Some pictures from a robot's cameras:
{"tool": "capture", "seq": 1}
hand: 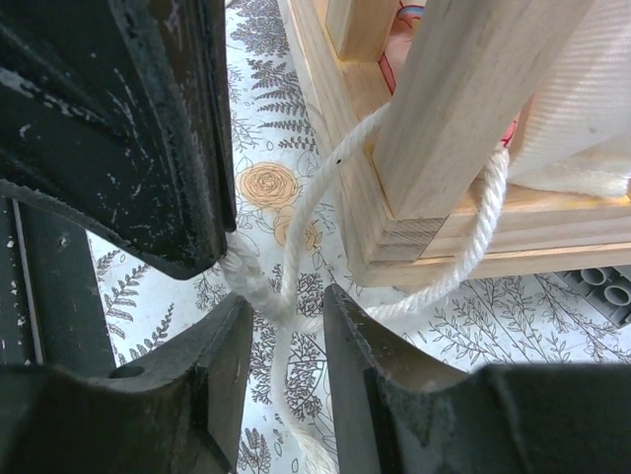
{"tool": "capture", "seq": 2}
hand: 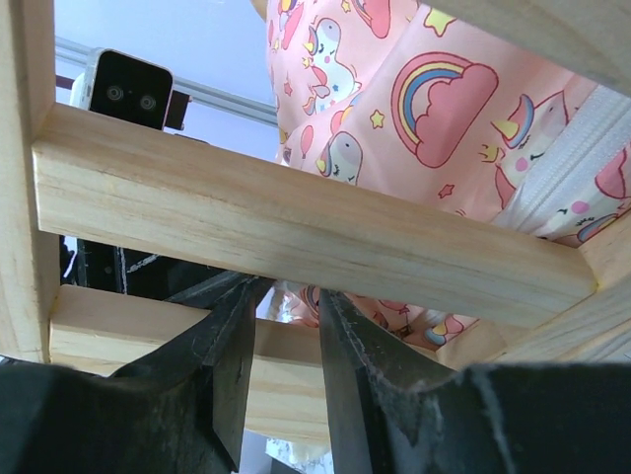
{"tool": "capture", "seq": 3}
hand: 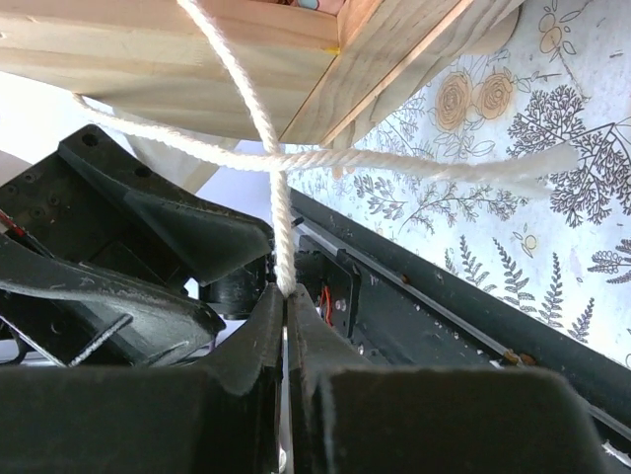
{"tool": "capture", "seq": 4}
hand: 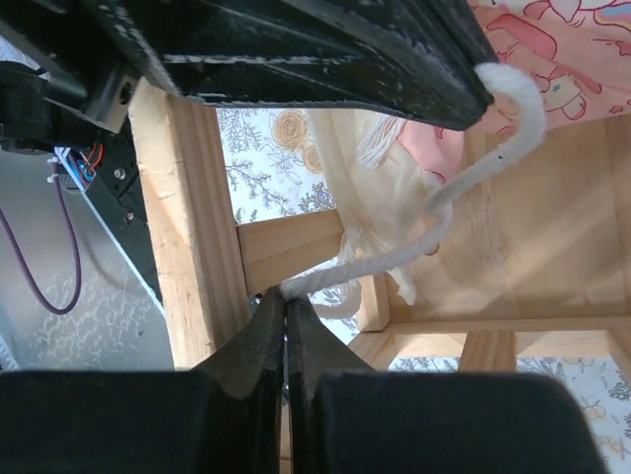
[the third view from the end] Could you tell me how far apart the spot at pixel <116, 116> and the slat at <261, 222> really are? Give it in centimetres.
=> 17.0cm.
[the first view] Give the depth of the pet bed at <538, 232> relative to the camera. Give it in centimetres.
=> 13.2cm.
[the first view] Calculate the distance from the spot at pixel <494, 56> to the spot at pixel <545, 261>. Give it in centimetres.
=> 9.2cm.
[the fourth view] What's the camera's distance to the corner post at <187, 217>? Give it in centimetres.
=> 12.2cm.
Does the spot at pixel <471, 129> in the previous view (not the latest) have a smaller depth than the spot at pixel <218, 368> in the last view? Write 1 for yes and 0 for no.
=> 0
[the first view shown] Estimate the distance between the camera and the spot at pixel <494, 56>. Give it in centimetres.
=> 7.8cm.
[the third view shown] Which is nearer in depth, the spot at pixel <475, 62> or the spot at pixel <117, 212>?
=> The spot at pixel <117, 212>.
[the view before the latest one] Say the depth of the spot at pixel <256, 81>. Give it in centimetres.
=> 17.0cm.
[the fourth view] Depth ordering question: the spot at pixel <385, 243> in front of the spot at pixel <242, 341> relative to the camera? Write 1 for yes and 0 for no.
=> 0
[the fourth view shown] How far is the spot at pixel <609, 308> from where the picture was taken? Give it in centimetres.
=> 25.8cm.
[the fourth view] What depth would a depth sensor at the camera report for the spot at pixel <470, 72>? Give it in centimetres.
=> 10.0cm.
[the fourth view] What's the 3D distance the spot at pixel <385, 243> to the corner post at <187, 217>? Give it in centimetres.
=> 14.3cm.
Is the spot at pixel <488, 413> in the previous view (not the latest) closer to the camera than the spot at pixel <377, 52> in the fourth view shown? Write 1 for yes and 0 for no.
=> 1
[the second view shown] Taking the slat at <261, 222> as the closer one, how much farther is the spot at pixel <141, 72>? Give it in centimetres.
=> 12.5cm.
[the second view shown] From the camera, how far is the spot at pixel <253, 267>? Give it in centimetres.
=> 12.0cm.
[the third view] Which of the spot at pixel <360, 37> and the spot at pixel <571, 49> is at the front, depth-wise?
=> The spot at pixel <360, 37>.
